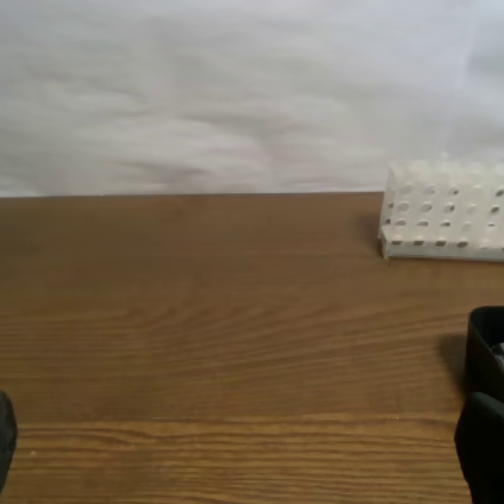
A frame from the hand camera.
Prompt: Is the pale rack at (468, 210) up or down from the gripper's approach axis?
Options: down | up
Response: down

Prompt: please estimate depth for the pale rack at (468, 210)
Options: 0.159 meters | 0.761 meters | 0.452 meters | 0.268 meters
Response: 0.452 meters

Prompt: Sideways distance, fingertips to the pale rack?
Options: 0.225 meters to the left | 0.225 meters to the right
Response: 0.225 meters to the right

